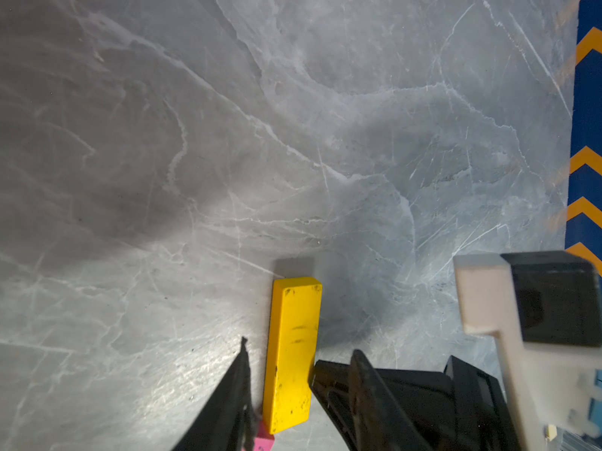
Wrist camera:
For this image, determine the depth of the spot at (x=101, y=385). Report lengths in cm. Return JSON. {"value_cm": 12.5}
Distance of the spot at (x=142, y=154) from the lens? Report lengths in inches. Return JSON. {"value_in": 4.7}
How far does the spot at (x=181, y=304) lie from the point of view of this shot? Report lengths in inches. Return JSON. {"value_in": 5.4}
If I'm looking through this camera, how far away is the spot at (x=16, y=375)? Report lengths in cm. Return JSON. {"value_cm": 11.0}
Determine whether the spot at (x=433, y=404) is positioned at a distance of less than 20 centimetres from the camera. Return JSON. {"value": true}
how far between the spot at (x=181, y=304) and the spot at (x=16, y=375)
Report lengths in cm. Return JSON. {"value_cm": 6.7}
